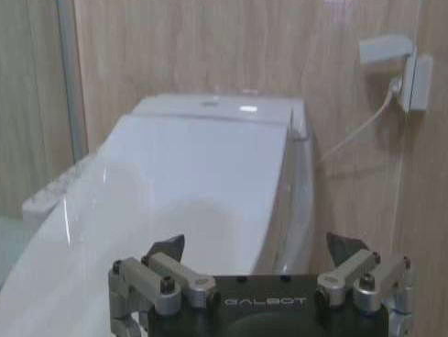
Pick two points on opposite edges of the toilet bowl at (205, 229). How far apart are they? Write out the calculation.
Actual size ~ 51.9 cm
Endpoints: (37, 231), (312, 229)
Size in pixels = sqrt((312 - 37)**2 + (231 - 229)**2) = 275 px
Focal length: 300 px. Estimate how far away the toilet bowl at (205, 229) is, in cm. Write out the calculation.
Depth = focal length * actual size / size in pixels = 300 * 51.9 / 275 = 56.6 cm
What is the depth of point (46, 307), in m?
0.364
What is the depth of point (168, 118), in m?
0.627
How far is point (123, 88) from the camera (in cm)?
100.7
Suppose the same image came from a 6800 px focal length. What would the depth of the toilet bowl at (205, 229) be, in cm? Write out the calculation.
Depth = focal length * actual size / size in pixels = 6800 * 51.9 / 275 = 1283.3 cm
